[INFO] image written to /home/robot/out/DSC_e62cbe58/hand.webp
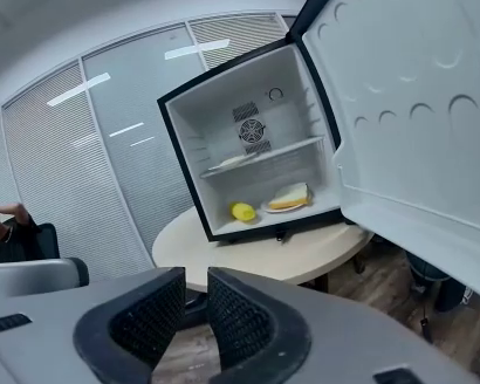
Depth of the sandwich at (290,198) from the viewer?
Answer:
49.7 cm
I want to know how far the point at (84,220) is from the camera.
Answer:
119.3 cm
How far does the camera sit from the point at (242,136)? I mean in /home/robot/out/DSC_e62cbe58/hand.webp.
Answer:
61.5 cm
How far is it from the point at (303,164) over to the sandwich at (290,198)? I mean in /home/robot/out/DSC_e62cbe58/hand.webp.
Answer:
17.7 cm
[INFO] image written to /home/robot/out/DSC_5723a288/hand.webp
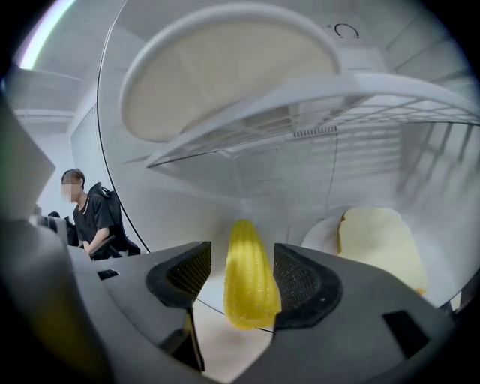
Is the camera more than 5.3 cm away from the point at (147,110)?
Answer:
Yes
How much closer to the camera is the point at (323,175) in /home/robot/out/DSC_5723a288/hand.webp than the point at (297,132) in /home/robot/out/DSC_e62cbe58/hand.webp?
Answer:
41.8 cm
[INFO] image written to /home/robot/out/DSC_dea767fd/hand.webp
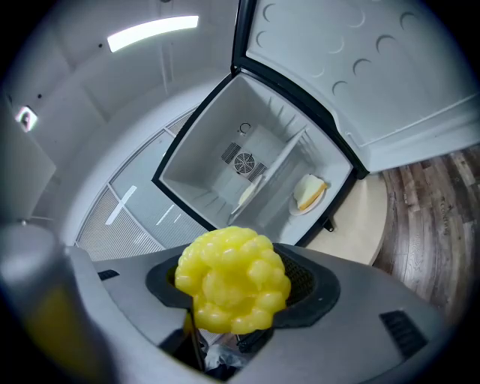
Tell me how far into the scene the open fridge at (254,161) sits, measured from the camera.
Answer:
44.6 cm
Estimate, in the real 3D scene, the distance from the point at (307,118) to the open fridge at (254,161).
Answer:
25.0 cm
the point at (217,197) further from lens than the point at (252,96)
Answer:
Yes
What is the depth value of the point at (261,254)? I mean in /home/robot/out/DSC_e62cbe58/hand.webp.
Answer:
44.1 cm
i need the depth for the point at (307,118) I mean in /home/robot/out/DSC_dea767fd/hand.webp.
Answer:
23.1 cm
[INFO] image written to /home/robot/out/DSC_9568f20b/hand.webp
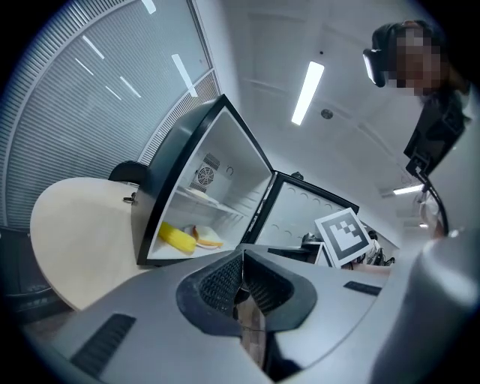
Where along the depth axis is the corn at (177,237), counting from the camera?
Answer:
28.8 cm
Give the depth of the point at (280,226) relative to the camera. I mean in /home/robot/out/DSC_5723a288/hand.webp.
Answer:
18.3 cm
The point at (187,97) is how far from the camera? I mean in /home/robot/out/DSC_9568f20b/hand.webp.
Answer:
103.6 cm
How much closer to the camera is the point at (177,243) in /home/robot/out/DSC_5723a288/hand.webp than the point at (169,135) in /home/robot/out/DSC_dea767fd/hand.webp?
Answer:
125.6 cm
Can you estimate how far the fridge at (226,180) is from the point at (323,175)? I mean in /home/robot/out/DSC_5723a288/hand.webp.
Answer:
17.2 cm
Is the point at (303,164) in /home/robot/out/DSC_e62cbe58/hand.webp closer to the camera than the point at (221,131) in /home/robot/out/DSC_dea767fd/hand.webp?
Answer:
No
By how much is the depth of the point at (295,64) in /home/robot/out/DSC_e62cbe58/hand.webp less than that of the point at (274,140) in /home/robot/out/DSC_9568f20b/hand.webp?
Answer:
251.4 cm
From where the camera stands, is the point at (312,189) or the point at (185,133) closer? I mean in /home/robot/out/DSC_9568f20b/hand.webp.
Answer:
The point at (185,133)
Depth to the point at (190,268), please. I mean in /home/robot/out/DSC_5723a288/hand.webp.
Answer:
6.1 cm
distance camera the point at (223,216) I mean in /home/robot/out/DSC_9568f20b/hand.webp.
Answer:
57.6 cm
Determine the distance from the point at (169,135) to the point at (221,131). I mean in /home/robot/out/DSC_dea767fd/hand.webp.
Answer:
147.4 cm
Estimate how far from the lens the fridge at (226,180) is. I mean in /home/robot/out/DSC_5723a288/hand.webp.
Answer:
20.7 cm
